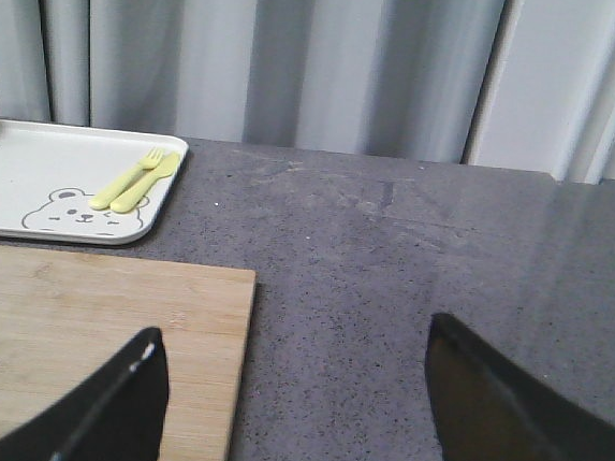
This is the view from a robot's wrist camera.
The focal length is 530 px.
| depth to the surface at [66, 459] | 6.8 centimetres |
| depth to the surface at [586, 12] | 66.5 centimetres |
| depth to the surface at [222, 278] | 44.4 centimetres |
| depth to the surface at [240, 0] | 68.5 centimetres |
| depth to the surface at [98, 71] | 72.1 centimetres |
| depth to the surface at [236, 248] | 51.7 centimetres |
